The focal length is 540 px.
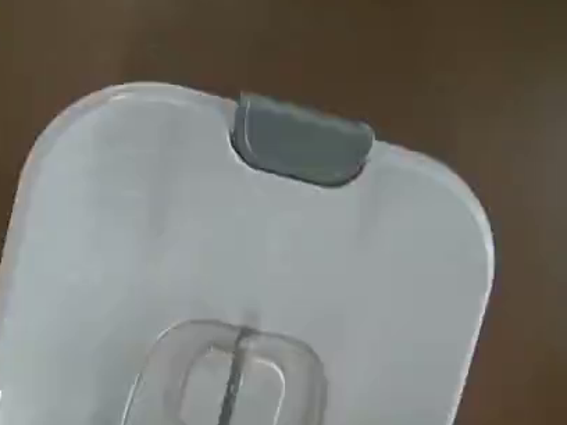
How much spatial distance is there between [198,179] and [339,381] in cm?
12.1

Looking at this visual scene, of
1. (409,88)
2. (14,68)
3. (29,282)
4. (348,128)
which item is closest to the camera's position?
(29,282)

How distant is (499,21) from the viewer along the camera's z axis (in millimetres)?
434

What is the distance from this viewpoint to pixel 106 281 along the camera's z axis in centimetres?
23.6

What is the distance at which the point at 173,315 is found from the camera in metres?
0.245

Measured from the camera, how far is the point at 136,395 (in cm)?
24.3

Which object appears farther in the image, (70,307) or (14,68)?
(14,68)

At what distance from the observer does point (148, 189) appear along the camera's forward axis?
23.9cm

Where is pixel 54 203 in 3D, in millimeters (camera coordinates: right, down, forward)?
(-100, -4, 229)

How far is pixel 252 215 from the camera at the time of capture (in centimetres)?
25.0

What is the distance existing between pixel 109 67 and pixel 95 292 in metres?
0.201

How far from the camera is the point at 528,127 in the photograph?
446 millimetres

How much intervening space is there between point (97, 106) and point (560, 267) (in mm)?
395

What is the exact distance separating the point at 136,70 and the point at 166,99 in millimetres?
158

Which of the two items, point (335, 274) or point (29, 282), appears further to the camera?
point (335, 274)

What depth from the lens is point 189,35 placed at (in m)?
0.386

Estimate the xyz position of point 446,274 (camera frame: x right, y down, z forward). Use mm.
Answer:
(80, 31, 272)

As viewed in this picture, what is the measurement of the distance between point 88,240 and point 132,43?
19.6 centimetres

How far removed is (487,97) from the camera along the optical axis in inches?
17.19

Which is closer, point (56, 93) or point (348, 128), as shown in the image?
point (348, 128)

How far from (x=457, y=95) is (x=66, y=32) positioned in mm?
292

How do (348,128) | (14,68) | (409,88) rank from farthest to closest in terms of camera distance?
(409,88) > (14,68) > (348,128)

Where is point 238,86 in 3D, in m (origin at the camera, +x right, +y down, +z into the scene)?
(-0.033, -0.091, 0.396)
